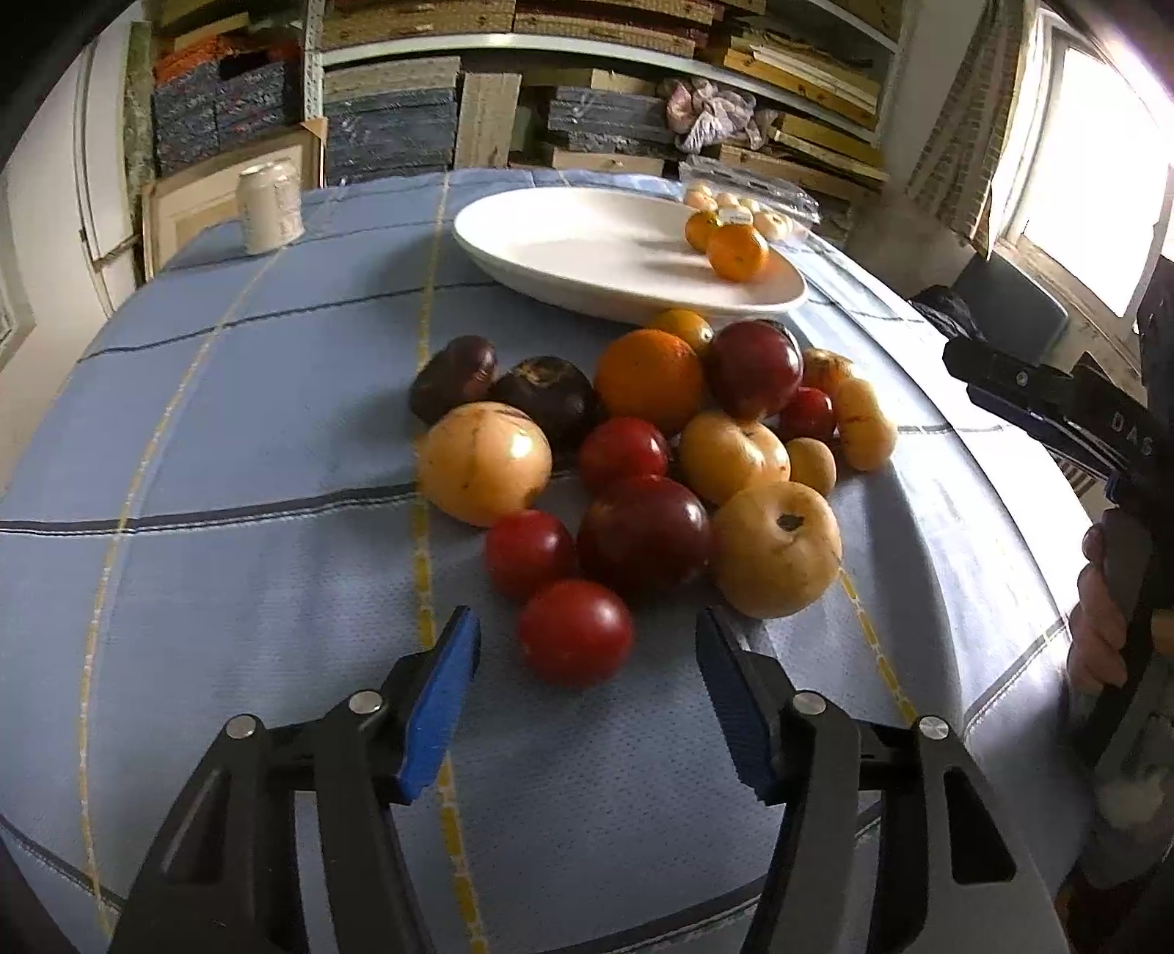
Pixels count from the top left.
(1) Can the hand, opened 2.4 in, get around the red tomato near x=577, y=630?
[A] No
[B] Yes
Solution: [B] Yes
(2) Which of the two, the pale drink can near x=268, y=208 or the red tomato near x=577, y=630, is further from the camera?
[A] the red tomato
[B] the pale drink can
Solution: [B] the pale drink can
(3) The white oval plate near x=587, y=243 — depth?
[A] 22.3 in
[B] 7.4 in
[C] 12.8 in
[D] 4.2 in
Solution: [C] 12.8 in
